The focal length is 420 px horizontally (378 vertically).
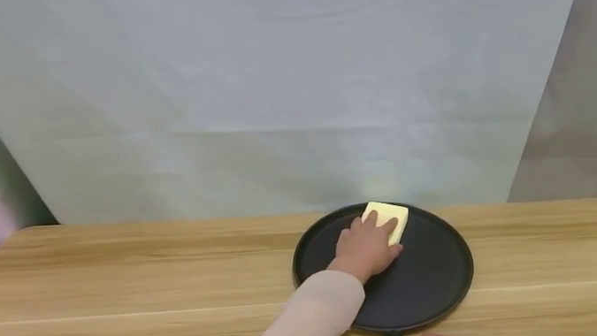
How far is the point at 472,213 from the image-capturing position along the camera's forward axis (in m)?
0.643

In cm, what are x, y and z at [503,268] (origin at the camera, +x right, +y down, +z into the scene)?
(28.7, 15.7, 53.9)

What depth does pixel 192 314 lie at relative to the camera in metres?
0.545

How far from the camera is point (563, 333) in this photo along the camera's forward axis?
0.452 metres

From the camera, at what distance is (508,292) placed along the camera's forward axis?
50.8 cm

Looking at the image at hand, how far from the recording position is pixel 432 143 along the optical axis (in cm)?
60.7

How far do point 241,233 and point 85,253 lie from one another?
21.5cm

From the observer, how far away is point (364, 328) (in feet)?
1.619

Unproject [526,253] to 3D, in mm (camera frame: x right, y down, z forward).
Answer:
(334, 140, 559)

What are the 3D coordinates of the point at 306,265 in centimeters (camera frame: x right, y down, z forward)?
(1.1, 15.2, 58.3)

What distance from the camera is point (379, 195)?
2.172 feet

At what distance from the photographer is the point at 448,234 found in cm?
60.4

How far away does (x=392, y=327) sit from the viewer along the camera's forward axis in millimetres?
486

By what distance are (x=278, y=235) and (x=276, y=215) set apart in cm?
4.7

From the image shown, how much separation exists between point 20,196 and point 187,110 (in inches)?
13.12

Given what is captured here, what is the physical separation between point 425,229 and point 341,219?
0.131 metres
